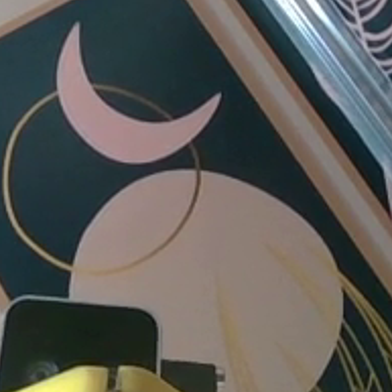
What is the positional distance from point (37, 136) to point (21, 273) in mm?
133

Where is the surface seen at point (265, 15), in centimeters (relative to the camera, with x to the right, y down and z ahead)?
(6.8, -18.5, 83.5)

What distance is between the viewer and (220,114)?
80.3 centimetres

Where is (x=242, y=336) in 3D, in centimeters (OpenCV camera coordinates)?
(4.0, 12.8, 75.8)

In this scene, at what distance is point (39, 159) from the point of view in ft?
2.488

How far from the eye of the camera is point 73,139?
0.770 m

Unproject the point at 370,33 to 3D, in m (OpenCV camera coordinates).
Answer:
(0.162, -0.154, 0.791)

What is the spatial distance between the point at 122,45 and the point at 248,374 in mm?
338

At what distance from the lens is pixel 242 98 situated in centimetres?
81.1

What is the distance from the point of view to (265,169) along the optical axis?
0.799 metres

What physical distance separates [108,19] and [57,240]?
23.2 cm

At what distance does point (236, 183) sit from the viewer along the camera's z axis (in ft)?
2.595

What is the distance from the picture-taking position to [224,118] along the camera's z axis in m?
0.804

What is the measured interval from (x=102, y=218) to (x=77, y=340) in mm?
553

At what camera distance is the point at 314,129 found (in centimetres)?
81.7

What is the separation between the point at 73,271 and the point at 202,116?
0.649ft

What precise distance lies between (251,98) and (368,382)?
28.8 centimetres

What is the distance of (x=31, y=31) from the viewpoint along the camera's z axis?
0.785m
